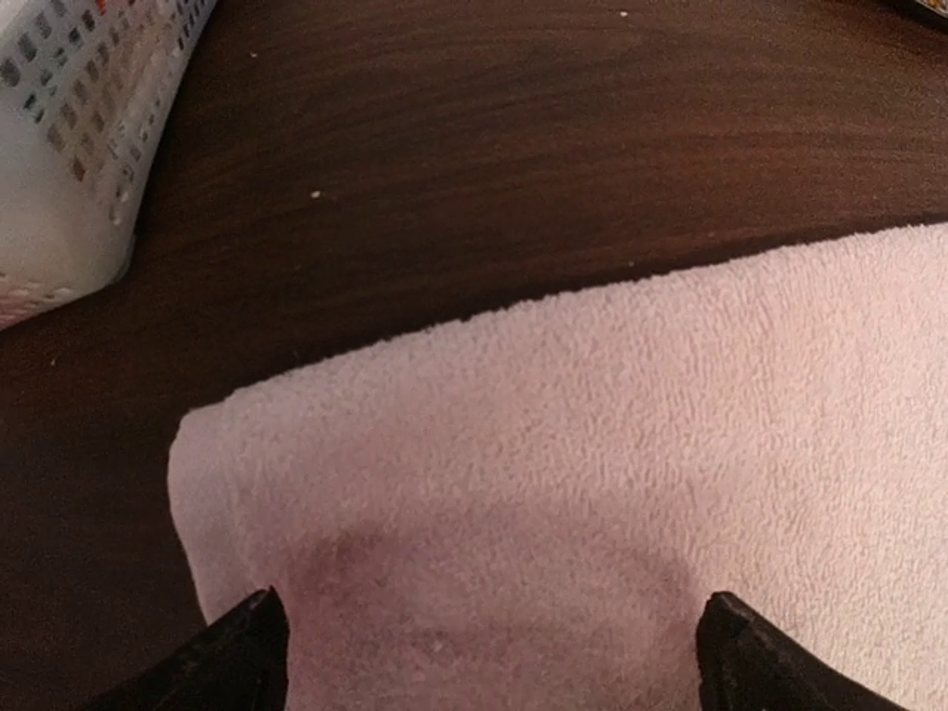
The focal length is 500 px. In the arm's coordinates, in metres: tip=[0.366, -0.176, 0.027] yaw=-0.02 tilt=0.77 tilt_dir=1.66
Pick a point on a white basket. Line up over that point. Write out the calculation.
White basket: pixel (67, 208)
Going straight down, the gripper lands at: (496, 620)
Offset right in the picture ≈ -0.127 m
Offset up in the picture ≈ 0.100 m
Picture right, in the arm's axes = (cos(yaw), sin(yaw)) = (cos(-0.02), sin(-0.02)) = (1.000, -0.020)
Picture up, in the arm's axes = (-sin(yaw), cos(yaw)) = (0.020, 1.000)
Move = offset right × picture right + offset up × picture up = -0.127 × (1.000, -0.020) + 0.100 × (0.020, 1.000) = (-0.125, 0.103) m
Target = tip + move = (0.366, -0.176) + (-0.125, 0.103) = (0.241, -0.073) m
Distance to move = √((-0.125)² + 0.103²) = 0.162 m
Already lined up (within 0.02 m)? 0.162 ≥ 0.02, so no
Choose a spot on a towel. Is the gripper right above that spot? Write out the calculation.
Towel: pixel (495, 510)
Going straight down, the gripper lands at: (496, 620)
Offset right in the picture ≈ -0.001 m
Offset up in the picture ≈ 0.026 m
Picture right, in the arm's axes = (cos(yaw), sin(yaw)) = (cos(-0.02), sin(-0.02)) = (1.000, -0.020)
Picture up, in the arm's axes = (-sin(yaw), cos(yaw)) = (0.020, 1.000)
Move = offset right × picture right + offset up × picture up = -0.001 × (1.000, -0.020) + 0.026 × (0.020, 1.000) = (0.000, 0.026) m
Target = tip + move = (0.366, -0.176) + (0.000, 0.026) = (0.366, -0.150) m
Distance to move = √(0.000² + 0.026²) = 0.026 m
Lined up (within 0.02 m)? 0.026 ≥ 0.02, so no
